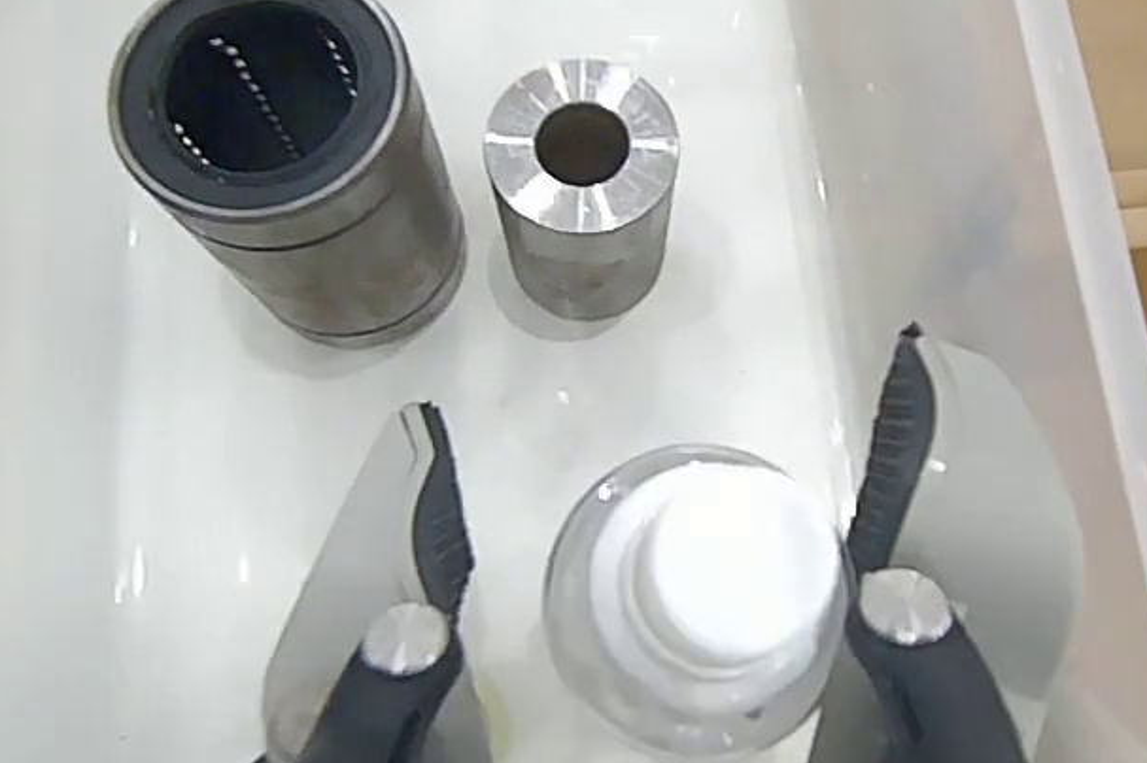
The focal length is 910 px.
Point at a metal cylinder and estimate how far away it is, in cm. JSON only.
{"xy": [271, 110], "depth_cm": 18.8}
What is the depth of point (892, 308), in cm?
20.2
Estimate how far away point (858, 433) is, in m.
0.217
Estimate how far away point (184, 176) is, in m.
0.150
